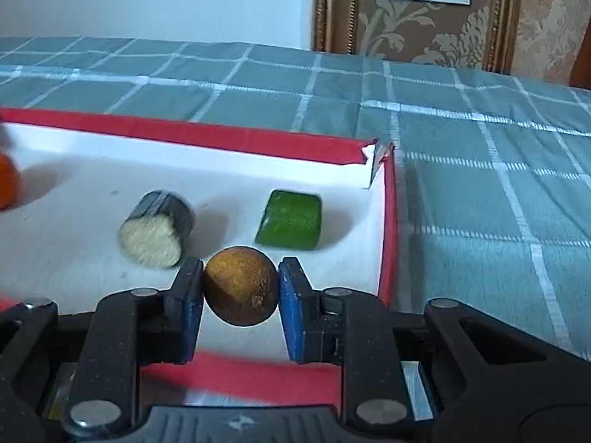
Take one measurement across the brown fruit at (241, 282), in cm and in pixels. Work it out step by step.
True span ≈ 2.2 cm
Endpoints: (241, 246), (241, 326)
Apparent span = 326 - 246 = 80 px
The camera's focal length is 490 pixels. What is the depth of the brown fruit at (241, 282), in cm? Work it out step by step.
Depth = focal length × true span / apparent span = 490 × 2.2 / 80 = 13.5 cm
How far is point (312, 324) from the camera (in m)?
0.09
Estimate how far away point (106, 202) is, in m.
0.31
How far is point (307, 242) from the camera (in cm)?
26.0
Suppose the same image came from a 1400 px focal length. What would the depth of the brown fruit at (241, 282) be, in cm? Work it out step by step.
Depth = focal length × true span / apparent span = 1400 × 2.2 / 80 = 38.5 cm
